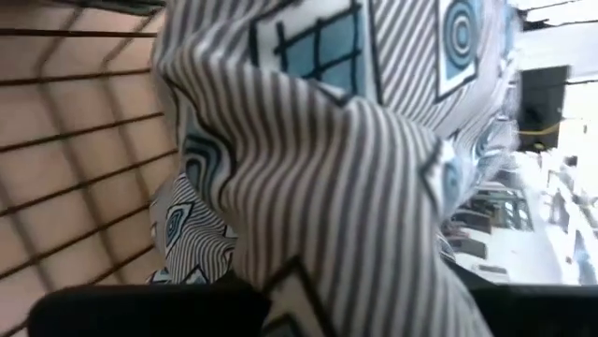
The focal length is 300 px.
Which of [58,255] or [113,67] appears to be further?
[113,67]

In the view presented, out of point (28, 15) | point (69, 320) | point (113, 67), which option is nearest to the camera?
point (69, 320)

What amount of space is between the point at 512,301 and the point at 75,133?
7.54 inches

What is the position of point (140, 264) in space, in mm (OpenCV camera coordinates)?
(-99, 58, 185)

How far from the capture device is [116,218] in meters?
0.173

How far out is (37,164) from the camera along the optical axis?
0.144m

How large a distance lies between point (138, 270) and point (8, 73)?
12.0cm

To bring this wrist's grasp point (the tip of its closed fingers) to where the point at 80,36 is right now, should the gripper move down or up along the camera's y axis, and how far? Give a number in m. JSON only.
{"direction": "up", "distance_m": 0.091}

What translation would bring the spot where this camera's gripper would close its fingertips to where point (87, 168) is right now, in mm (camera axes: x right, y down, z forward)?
(-126, -20, 52)

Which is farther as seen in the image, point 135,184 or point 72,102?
point 135,184

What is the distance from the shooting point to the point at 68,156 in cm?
15.4

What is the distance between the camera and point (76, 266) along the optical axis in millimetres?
156

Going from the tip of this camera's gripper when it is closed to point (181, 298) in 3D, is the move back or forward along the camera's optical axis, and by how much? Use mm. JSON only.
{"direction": "back", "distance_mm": 75}

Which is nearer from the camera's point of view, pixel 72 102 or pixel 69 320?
pixel 69 320

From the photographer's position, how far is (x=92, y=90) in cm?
16.3

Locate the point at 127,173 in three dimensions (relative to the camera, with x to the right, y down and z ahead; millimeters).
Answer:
(-103, 2, 179)

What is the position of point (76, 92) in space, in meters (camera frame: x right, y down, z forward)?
(-0.118, -0.042, 0.157)

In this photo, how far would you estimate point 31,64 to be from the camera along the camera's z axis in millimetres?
142

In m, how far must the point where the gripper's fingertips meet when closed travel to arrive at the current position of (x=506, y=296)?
0.075

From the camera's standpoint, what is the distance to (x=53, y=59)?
5.89 inches

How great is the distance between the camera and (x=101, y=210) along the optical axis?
16.7 cm

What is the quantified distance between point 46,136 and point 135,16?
8.8 cm

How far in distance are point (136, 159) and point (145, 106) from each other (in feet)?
0.112

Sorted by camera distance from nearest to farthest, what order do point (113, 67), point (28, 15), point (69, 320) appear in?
point (69, 320) < point (28, 15) < point (113, 67)

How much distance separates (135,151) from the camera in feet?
0.601

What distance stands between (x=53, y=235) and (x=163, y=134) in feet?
0.271
